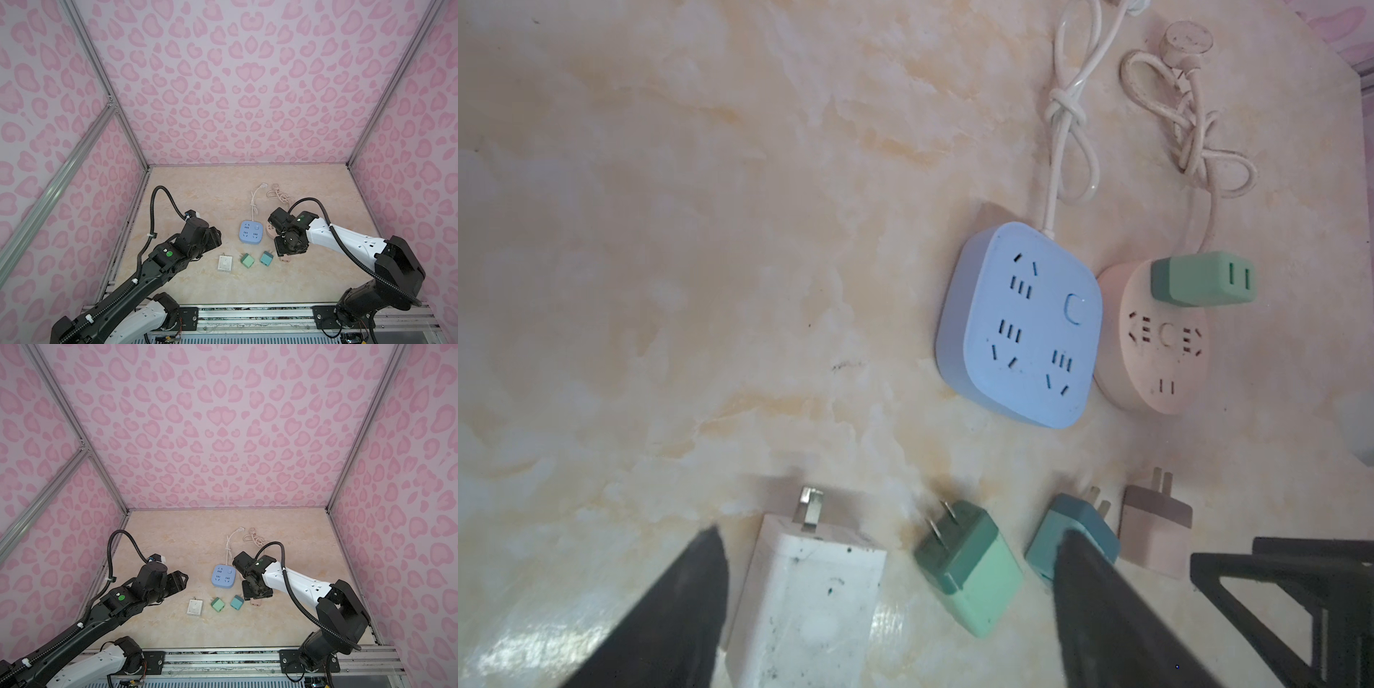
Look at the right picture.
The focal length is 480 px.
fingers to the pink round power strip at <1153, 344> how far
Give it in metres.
I estimate 0.298 m.
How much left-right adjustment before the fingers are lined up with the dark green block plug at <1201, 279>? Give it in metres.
It comes to 0.202 m to the right.
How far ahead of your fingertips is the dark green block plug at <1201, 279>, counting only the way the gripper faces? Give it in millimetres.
209 mm from the fingertips.
